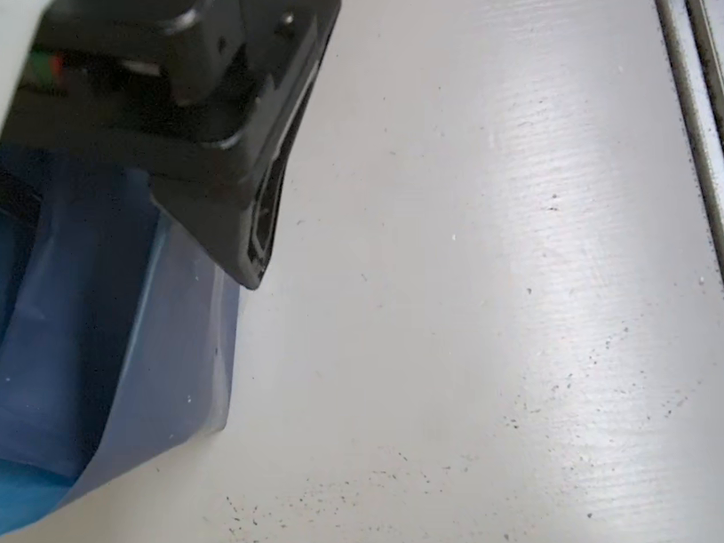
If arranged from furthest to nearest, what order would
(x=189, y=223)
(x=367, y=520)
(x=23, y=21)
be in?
(x=367, y=520), (x=189, y=223), (x=23, y=21)

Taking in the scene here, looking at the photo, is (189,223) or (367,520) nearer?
(189,223)

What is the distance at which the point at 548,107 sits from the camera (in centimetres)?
37.2

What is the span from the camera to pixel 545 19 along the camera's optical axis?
38.4cm

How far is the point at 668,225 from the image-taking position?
1.180 feet

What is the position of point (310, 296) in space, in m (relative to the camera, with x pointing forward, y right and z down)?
(0.342, -0.032, 0.014)

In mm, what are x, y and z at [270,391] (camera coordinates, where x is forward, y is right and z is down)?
(330, -54, 64)

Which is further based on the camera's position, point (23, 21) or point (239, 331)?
point (239, 331)

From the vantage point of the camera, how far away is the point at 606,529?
1.059ft

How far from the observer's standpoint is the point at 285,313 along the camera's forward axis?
34.0 centimetres

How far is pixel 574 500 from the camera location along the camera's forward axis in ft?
1.07

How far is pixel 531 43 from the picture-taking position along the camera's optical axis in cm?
38.0

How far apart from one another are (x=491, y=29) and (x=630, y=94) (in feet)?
0.28

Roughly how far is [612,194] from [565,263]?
0.05 m

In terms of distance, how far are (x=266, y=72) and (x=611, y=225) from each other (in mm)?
282

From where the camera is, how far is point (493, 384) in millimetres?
336

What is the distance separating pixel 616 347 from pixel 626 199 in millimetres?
78

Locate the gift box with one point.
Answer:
[31, 394]
